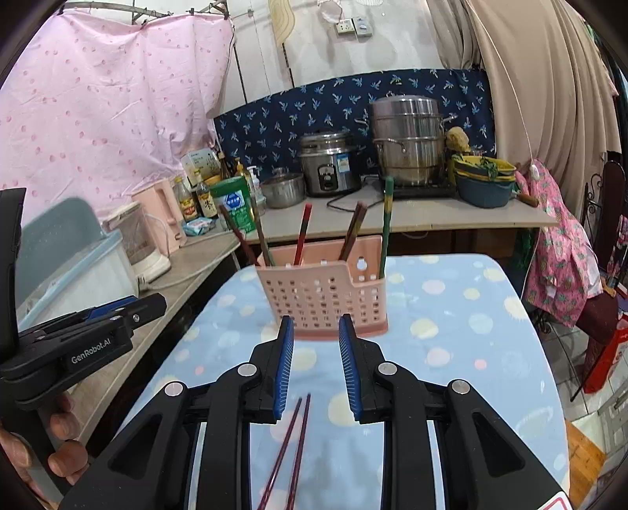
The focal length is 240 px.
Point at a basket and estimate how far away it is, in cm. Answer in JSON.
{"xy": [321, 289], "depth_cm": 34.6}
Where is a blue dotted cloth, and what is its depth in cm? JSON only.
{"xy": [459, 321], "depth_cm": 35.2}
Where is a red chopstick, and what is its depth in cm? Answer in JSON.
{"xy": [306, 222], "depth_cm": 28.7}
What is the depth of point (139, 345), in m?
0.355
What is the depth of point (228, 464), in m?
0.038
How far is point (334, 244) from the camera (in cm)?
37.4
